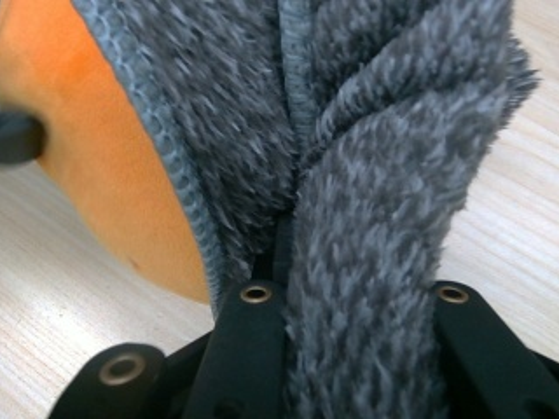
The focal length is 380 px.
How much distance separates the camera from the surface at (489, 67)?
6.4 cm
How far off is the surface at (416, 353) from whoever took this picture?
6.2 cm
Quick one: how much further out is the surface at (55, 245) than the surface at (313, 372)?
11.8 cm
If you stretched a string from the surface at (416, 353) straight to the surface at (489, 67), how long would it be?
5.1 cm
